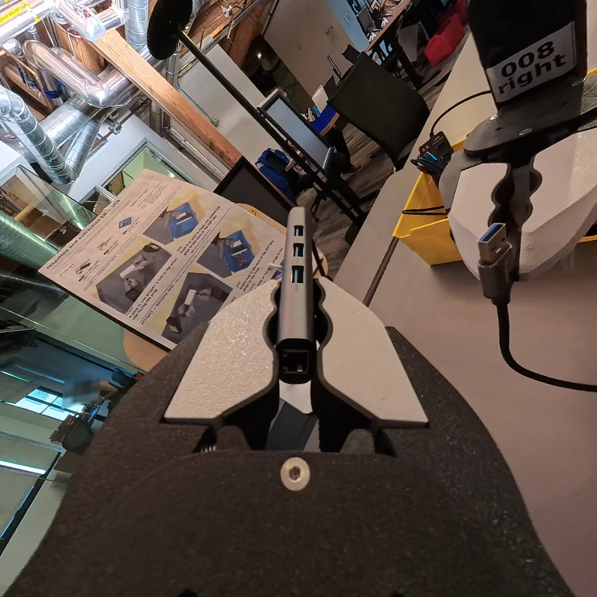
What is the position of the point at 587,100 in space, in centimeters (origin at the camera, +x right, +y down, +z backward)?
(16.0, -10.9, -13.9)

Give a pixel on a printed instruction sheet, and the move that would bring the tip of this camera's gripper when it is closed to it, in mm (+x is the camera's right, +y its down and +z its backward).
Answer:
(155, 255), offset (-249, -67, -293)

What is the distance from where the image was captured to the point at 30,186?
2234mm

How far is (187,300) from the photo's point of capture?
42.0 centimetres

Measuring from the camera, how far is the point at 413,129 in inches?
50.29

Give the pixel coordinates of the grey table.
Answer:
(484, 420)

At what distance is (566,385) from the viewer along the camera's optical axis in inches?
9.48

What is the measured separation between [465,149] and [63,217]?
4209 millimetres

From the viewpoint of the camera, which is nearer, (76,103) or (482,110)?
(482,110)

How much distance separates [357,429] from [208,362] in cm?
4.7

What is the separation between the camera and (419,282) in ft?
1.540

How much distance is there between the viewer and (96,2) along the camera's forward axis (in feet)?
7.052

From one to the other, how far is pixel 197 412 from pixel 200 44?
5913 millimetres

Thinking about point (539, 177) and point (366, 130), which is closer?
point (539, 177)

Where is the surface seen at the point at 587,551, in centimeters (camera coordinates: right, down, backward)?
(21.5, 18.8, -18.6)

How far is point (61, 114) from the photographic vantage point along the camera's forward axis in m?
2.514

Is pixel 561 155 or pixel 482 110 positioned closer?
pixel 561 155

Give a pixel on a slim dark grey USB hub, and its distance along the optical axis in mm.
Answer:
(295, 290), 104 mm

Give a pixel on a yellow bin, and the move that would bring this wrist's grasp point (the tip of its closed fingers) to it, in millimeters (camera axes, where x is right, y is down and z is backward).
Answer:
(426, 232), offset (203, -95, -251)

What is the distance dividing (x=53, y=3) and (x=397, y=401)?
343.2 cm

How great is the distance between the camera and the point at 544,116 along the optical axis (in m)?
0.151
